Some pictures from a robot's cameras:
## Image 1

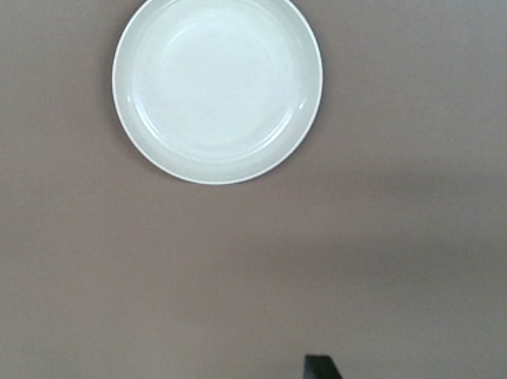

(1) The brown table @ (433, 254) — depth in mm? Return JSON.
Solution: {"value_mm": 602}
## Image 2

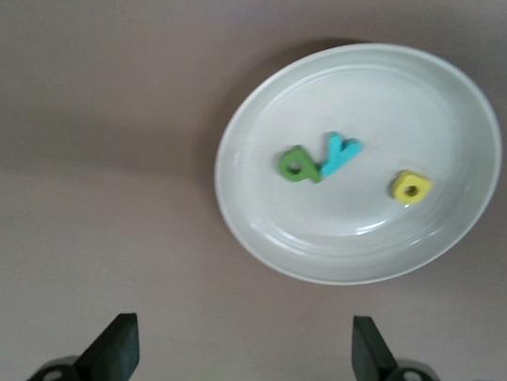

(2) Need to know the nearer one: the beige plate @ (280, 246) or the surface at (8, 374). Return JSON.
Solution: {"value": "beige plate @ (280, 246)"}
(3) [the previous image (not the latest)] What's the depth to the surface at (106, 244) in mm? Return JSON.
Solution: {"value_mm": 562}
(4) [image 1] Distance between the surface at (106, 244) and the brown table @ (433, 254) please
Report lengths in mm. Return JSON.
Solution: {"value_mm": 350}
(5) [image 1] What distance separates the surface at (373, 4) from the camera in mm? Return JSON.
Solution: {"value_mm": 521}
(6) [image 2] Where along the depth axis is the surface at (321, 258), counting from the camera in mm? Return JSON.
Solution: {"value_mm": 315}
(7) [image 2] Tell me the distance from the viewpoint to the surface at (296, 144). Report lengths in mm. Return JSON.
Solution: {"value_mm": 265}
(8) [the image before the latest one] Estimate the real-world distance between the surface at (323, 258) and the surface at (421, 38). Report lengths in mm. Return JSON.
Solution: {"value_mm": 243}
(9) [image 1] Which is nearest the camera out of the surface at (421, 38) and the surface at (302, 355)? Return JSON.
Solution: {"value": "surface at (421, 38)"}
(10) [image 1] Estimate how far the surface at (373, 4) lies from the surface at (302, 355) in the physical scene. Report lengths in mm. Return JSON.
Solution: {"value_mm": 384}
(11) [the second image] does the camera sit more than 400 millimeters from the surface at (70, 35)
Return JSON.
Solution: {"value": false}
